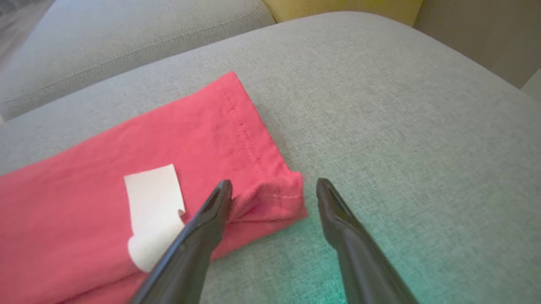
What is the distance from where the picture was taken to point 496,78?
0.172 metres

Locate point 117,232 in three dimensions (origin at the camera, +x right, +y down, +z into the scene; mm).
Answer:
(-80, 33, 107)

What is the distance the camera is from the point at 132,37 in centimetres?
34.6

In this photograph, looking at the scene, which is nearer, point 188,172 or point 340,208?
point 340,208

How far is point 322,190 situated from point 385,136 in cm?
7.3

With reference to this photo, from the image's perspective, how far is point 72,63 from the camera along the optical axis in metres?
0.334

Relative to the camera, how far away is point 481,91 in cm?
16.1

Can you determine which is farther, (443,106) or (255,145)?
(443,106)

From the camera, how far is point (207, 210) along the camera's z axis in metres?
0.088

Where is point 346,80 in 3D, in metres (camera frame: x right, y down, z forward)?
(0.064, -0.074, 0.174)

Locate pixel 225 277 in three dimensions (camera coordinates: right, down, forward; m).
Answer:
(-0.022, 0.052, 0.100)

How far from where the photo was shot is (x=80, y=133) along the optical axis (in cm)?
16.9

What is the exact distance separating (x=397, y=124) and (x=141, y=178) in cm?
16.9

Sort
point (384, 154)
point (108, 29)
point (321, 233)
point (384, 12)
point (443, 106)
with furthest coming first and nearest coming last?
point (384, 12), point (108, 29), point (443, 106), point (384, 154), point (321, 233)

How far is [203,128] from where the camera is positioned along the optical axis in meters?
0.133

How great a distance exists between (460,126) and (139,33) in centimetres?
46.1

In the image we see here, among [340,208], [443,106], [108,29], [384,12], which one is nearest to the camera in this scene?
[340,208]

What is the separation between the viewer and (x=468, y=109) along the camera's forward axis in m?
0.148

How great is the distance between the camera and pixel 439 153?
0.128 metres

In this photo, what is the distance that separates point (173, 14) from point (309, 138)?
38.8 centimetres

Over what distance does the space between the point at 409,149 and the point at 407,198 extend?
0.036 m

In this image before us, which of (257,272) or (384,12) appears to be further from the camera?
(384,12)

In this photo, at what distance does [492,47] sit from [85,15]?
2.617 ft
